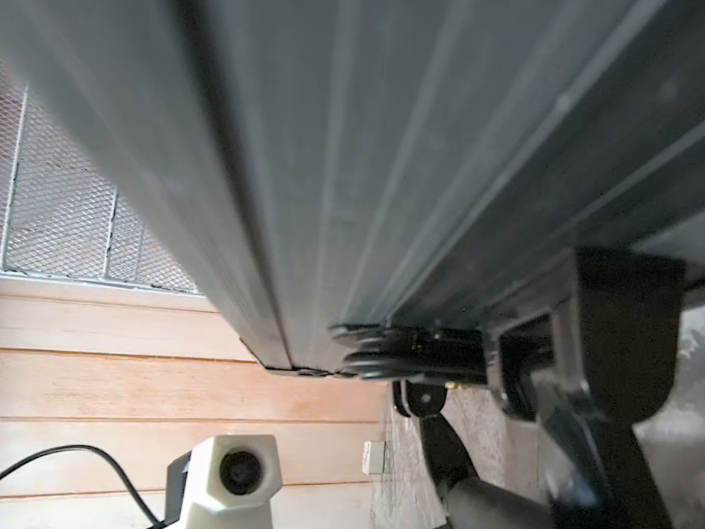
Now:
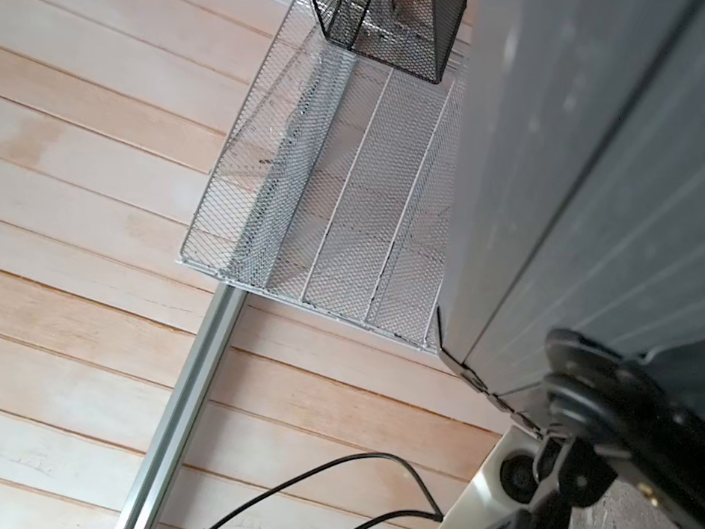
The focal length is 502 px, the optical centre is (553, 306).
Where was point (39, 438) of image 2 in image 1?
out of view
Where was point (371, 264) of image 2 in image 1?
[106, 208]
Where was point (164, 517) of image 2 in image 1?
out of view
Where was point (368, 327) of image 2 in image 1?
[121, 284]
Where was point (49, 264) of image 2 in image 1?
out of view
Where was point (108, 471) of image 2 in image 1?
out of view
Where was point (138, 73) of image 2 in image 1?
out of view
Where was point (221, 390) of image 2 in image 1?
out of view
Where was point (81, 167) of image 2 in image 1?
out of view
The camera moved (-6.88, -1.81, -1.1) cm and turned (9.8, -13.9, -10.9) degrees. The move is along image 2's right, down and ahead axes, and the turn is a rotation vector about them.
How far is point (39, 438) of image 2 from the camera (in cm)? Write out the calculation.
Same point in image 1: out of view, so can't triangulate
Depth ≈ 55.7 cm
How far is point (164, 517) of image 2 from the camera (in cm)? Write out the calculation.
Same point in image 1: out of view, so can't triangulate
Depth ≈ 58.1 cm
